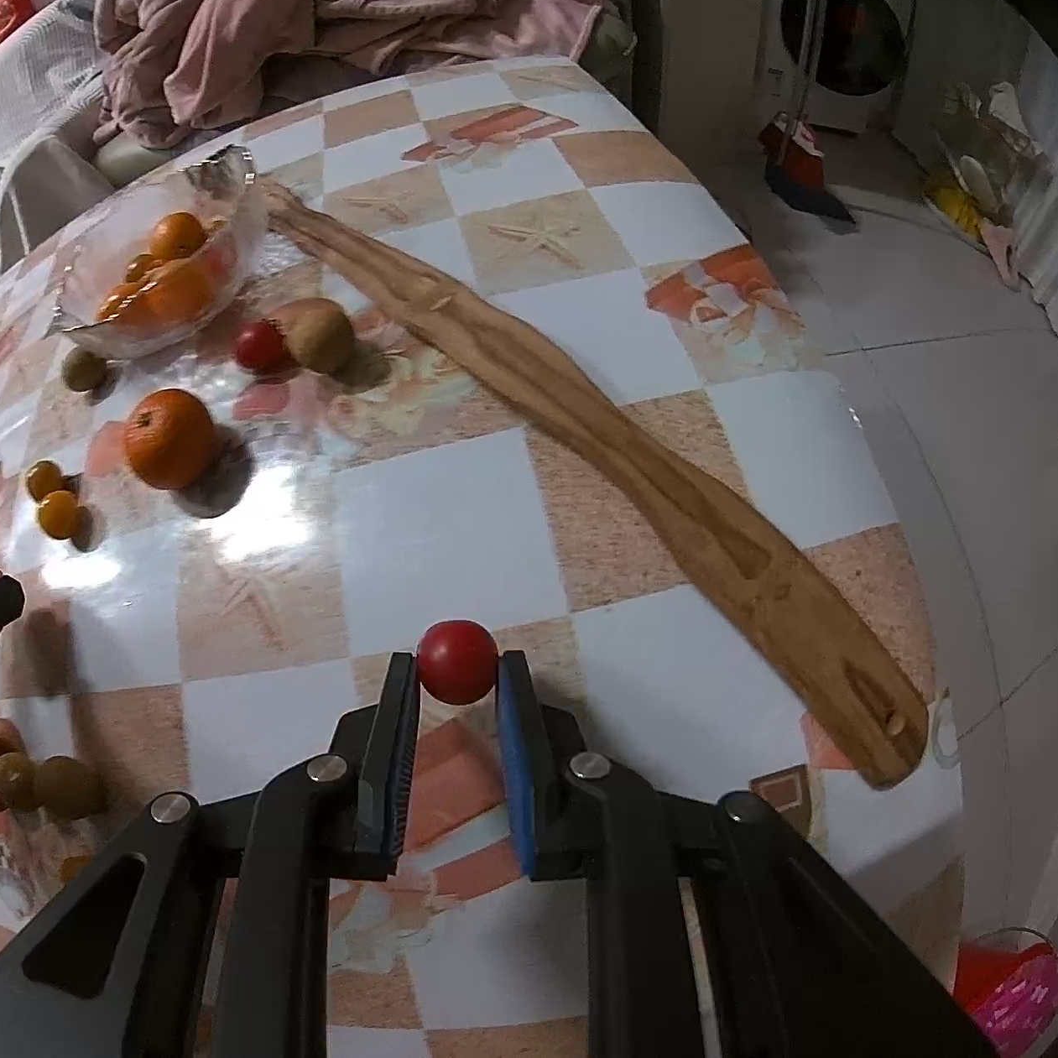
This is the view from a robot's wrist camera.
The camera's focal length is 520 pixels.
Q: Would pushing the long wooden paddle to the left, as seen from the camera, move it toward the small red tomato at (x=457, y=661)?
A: Yes.
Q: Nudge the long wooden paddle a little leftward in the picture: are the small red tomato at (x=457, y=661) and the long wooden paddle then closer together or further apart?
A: Closer together.
